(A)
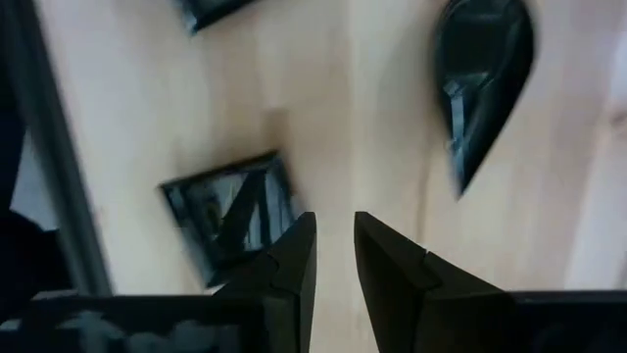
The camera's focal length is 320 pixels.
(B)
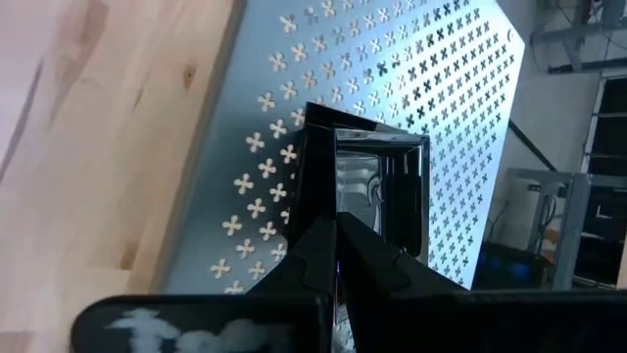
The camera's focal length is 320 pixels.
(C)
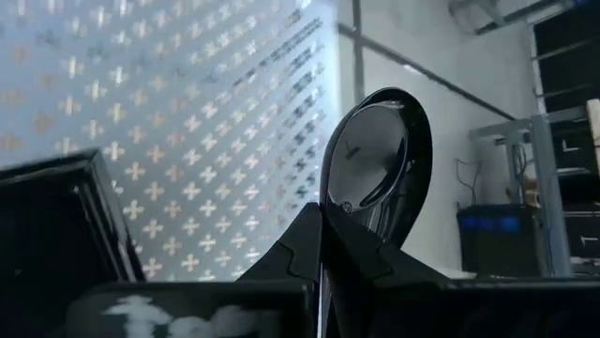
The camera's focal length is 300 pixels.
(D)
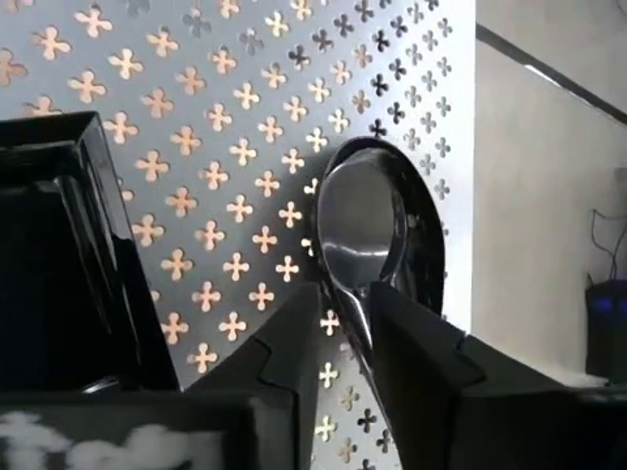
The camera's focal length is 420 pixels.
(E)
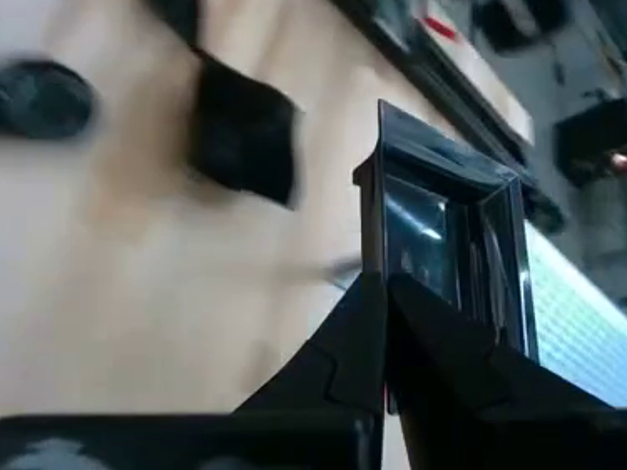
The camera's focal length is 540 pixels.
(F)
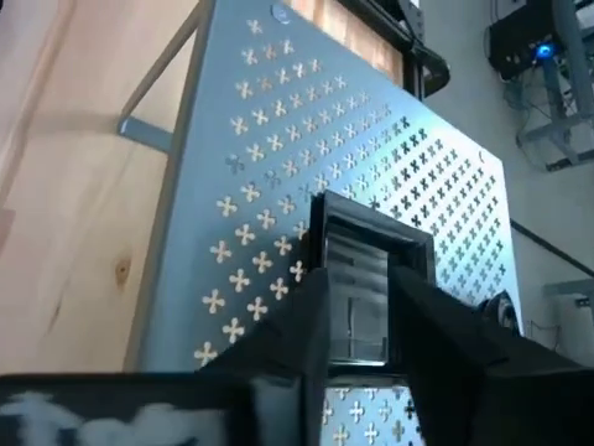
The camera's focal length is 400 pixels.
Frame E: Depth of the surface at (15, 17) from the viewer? 296 mm
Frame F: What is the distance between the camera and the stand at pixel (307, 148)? 169 mm
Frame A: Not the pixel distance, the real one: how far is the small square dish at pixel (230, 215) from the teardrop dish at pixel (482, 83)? 138 mm
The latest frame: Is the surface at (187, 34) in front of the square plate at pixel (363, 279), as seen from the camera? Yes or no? no
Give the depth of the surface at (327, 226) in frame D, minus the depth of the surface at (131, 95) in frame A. -24 mm
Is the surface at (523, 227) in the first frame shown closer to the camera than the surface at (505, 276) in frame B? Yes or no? yes
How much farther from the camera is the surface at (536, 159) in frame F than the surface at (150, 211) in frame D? 2751 mm
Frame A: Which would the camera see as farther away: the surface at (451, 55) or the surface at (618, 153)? the surface at (618, 153)
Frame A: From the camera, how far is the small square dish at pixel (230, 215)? 166 mm
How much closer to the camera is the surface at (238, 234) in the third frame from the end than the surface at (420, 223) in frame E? 24 mm
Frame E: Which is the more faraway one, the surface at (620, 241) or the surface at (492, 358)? the surface at (620, 241)
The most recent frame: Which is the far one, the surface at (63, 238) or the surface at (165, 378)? the surface at (63, 238)
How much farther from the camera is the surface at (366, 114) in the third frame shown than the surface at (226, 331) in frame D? 22 mm
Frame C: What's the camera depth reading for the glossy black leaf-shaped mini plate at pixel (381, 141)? 142 mm
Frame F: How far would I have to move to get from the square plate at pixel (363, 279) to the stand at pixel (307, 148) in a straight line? 60 mm
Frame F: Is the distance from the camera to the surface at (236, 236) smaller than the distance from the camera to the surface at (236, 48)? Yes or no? yes
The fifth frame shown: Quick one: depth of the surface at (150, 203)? 325 mm
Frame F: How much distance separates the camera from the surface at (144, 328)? 116 mm
